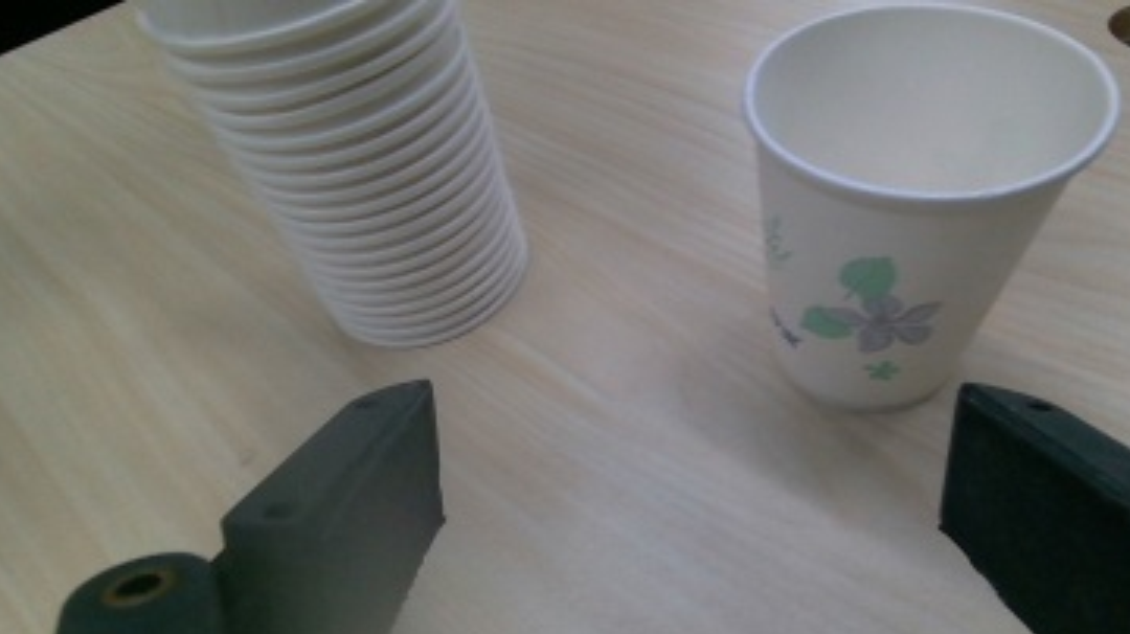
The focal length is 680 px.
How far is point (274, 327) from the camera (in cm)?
23.6
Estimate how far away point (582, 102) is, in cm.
30.1
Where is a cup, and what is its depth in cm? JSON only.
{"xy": [933, 111], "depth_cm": 17.2}
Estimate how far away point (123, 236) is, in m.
0.281
